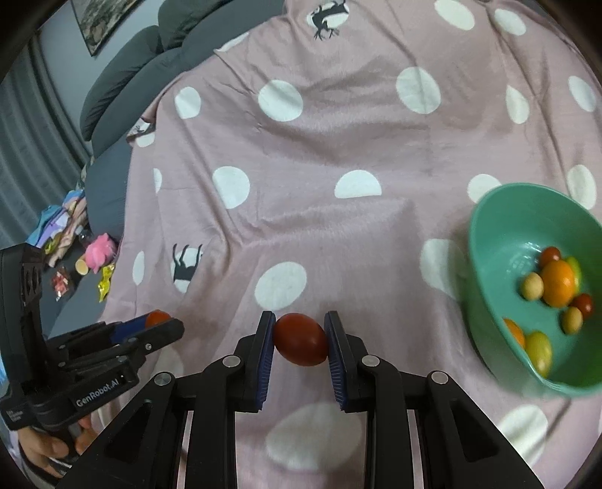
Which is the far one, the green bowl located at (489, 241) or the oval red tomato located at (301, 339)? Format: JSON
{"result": "green bowl"}
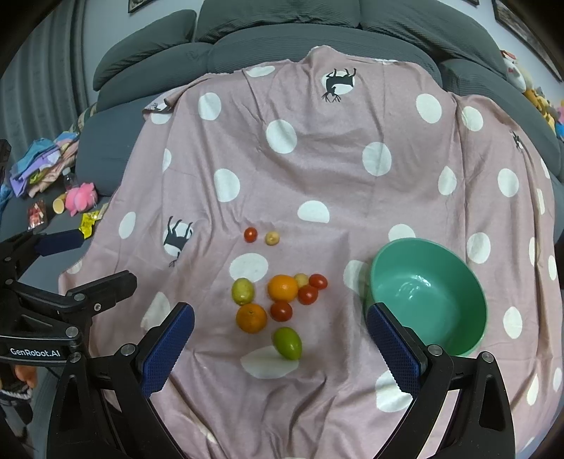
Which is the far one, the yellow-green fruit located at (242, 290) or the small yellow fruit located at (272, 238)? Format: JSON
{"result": "small yellow fruit"}
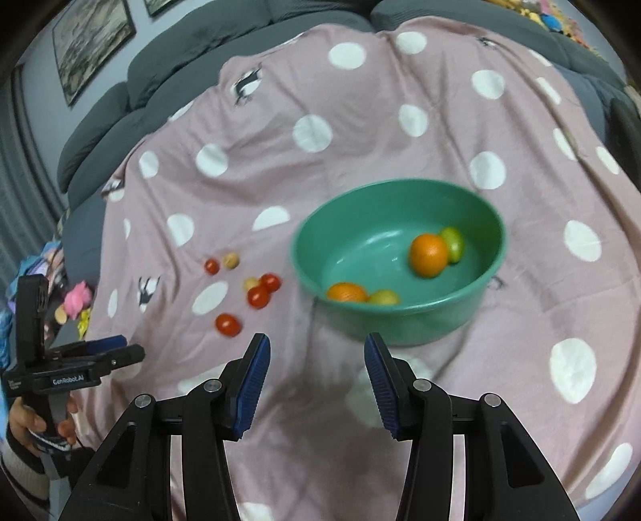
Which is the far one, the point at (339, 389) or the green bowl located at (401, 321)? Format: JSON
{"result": "point at (339, 389)"}
